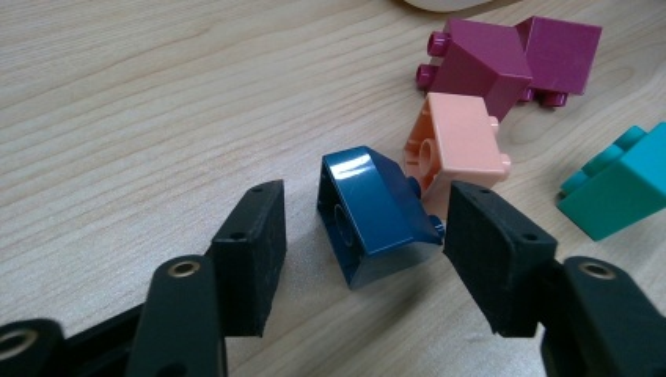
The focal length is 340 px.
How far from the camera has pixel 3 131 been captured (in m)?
0.125

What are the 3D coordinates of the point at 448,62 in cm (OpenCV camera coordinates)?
(4.6, -5.1, 13.6)

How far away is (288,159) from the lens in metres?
0.132

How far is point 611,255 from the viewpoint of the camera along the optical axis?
0.412 feet

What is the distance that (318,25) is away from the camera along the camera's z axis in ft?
0.580

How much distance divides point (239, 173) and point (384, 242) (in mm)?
66

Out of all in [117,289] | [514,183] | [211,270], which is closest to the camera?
[211,270]

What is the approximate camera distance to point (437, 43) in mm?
136

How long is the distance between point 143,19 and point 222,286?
0.157m

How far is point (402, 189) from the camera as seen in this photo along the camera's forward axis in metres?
0.104

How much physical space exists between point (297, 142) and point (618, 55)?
19.3cm

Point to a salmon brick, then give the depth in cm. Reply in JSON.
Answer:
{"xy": [459, 145], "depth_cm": 10.3}

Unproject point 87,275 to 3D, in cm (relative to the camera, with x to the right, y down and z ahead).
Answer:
(-7.5, 2.6, 10.3)

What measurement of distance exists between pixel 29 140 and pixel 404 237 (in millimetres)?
138

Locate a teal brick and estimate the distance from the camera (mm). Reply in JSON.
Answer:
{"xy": [621, 184], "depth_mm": 110}

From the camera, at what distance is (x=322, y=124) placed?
14.3cm

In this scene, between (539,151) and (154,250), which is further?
(539,151)

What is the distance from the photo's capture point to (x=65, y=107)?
5.24 inches

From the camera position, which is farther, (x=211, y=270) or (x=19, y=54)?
(x=19, y=54)

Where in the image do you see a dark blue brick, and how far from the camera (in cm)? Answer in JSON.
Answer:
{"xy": [377, 212], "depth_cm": 8.9}
